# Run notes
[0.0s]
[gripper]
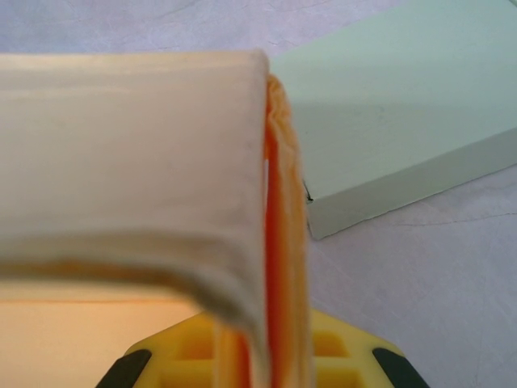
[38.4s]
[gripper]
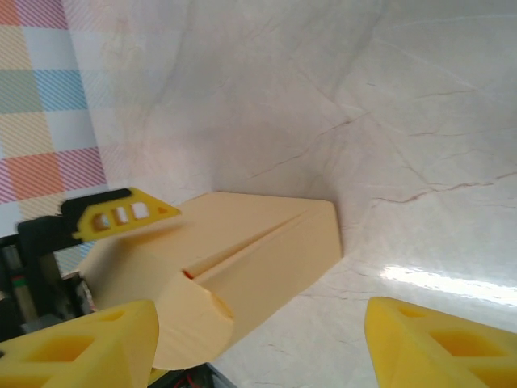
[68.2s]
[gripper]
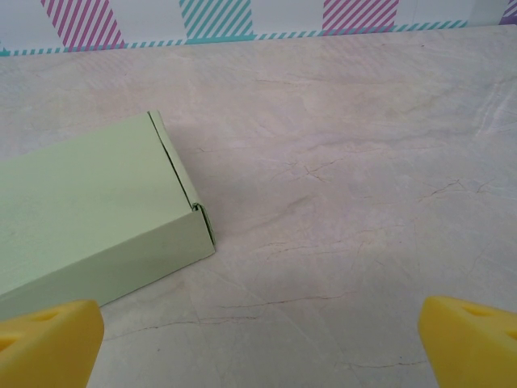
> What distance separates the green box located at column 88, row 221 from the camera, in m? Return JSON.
{"answer_m": 0.162}
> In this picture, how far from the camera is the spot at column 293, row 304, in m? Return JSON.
{"answer_m": 0.167}
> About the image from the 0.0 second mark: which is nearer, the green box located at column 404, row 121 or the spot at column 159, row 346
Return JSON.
{"answer": "spot at column 159, row 346"}
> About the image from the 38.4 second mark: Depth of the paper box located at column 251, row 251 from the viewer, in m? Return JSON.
{"answer_m": 0.153}
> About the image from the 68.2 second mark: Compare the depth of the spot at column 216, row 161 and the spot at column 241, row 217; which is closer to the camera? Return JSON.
{"answer": "spot at column 241, row 217"}
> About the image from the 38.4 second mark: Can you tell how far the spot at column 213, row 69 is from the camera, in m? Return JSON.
{"answer_m": 0.268}
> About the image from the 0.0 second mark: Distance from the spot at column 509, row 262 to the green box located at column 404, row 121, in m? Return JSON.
{"answer_m": 0.085}
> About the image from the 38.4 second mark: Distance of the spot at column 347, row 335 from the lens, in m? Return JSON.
{"answer_m": 0.215}
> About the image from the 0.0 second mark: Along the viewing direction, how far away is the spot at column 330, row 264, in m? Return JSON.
{"answer_m": 0.173}
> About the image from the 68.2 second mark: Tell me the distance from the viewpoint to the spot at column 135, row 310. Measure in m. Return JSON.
{"answer_m": 0.172}
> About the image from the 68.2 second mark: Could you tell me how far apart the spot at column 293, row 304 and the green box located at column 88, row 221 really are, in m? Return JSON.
{"answer_m": 0.115}
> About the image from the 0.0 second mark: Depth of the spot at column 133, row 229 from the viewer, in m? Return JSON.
{"answer_m": 0.115}
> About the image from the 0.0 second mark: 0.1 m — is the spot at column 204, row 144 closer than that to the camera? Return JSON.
{"answer": false}
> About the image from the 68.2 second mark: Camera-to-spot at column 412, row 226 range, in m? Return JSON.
{"answer_m": 0.192}
